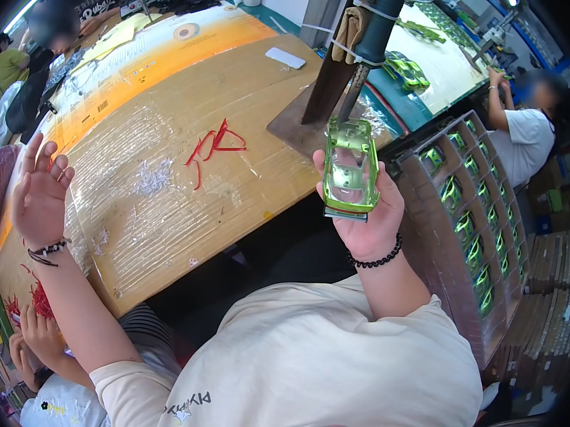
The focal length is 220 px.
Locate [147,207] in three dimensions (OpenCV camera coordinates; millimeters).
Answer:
(-188, -10, 259)

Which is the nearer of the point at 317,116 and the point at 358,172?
the point at 358,172

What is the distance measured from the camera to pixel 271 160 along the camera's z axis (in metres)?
0.298

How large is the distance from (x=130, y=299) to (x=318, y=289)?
1.071 ft

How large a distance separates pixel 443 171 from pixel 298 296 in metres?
0.420

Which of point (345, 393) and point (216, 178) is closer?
point (345, 393)

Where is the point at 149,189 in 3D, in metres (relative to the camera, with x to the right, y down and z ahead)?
(-0.188, -0.036, 0.263)

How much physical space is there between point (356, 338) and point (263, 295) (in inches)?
8.36

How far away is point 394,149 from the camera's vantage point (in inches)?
18.38

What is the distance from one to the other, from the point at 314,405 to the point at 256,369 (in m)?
0.083

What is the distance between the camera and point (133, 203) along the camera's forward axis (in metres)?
0.257

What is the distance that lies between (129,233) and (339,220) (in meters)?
0.284

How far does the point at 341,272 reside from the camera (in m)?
0.433

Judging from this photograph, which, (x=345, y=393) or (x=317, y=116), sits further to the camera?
(x=317, y=116)

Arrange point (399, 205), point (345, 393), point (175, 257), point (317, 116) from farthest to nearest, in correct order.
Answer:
point (317, 116)
point (175, 257)
point (399, 205)
point (345, 393)

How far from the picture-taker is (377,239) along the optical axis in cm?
23.8

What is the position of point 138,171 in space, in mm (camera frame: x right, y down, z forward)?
(-212, -63, 263)

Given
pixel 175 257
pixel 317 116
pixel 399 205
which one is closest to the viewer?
pixel 399 205

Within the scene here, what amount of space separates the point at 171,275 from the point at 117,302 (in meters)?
0.108

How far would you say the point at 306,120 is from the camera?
0.989 ft

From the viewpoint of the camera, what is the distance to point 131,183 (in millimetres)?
260

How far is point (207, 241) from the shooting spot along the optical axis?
26.8 centimetres

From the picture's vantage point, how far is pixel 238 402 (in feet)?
0.533
